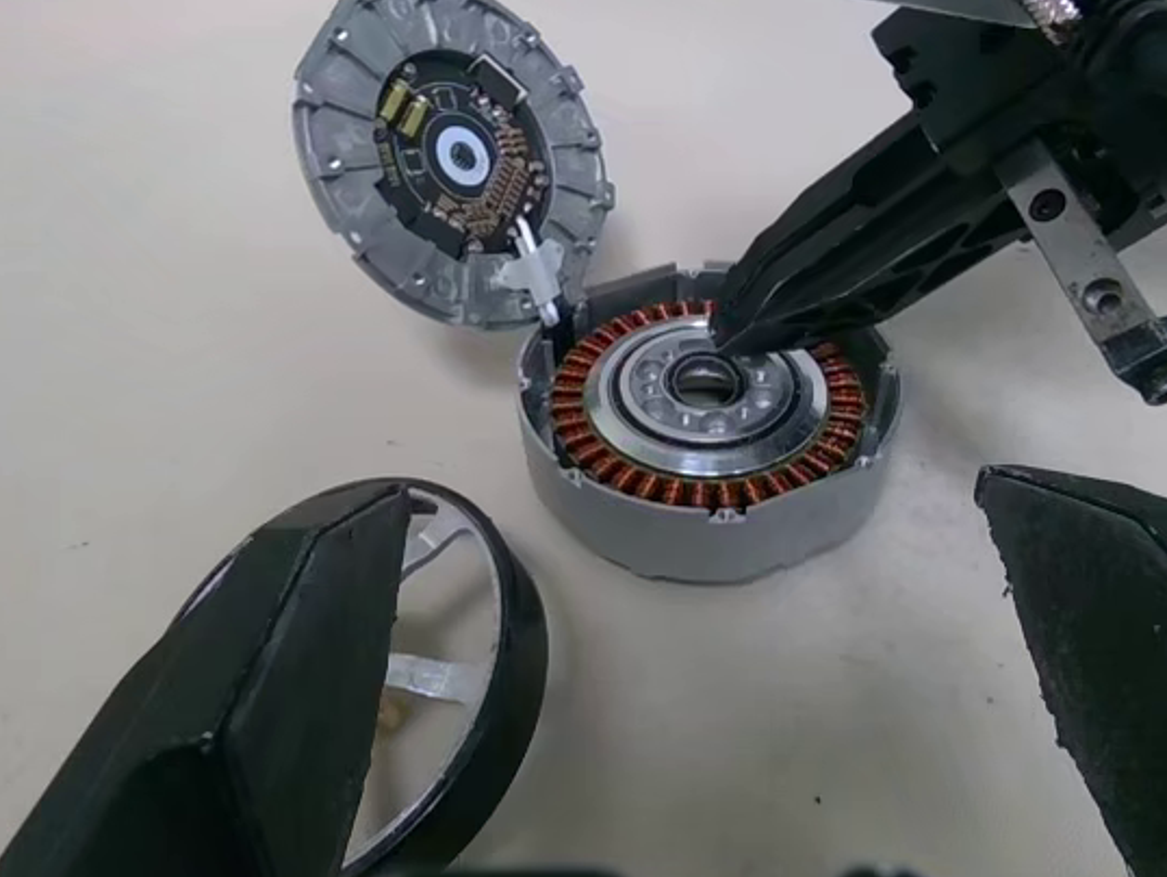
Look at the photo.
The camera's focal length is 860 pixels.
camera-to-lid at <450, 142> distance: 8.4 inches
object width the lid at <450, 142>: 3.4 inches
